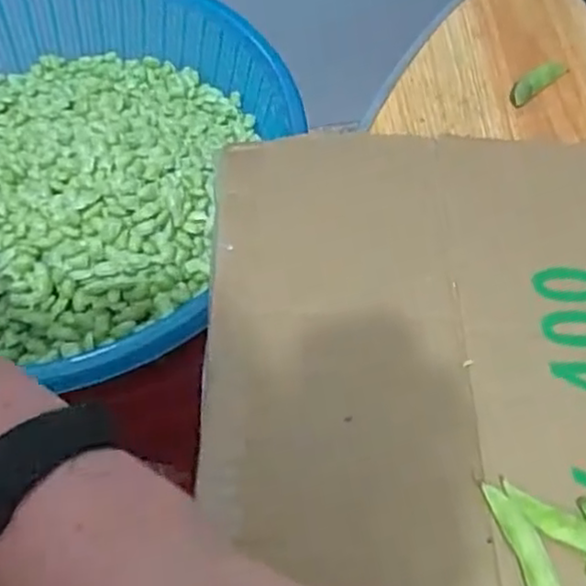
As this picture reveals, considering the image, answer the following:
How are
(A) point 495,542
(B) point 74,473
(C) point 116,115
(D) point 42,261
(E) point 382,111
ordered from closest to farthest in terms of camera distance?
(B) point 74,473, (A) point 495,542, (E) point 382,111, (D) point 42,261, (C) point 116,115

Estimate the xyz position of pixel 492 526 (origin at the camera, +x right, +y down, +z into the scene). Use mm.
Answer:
(80, 93, 294)

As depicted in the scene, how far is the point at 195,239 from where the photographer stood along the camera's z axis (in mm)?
535

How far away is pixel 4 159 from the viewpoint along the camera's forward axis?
588 millimetres

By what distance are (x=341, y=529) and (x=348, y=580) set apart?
1.8 cm

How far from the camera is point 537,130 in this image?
0.406 m

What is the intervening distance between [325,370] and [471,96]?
20.0cm

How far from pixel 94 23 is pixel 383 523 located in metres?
0.555

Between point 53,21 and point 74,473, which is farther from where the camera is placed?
point 53,21

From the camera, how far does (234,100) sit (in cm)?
65.4

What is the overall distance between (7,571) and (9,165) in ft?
1.330

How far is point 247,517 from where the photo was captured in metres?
0.292

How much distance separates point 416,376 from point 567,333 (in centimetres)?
7.8

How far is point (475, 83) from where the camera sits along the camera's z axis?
419 mm

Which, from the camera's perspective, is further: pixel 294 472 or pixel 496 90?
pixel 496 90

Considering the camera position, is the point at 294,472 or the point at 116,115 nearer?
the point at 294,472

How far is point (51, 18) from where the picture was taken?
66.8 cm

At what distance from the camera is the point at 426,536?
29.2 cm

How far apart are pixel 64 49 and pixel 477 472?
1.885ft

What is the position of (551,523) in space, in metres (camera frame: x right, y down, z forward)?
(0.103, 0.090, 0.288)

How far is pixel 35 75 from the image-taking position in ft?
2.260

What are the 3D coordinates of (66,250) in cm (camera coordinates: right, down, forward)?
(-15.4, -3.1, 51.2)

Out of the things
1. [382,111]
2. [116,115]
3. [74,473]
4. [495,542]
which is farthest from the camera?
[116,115]
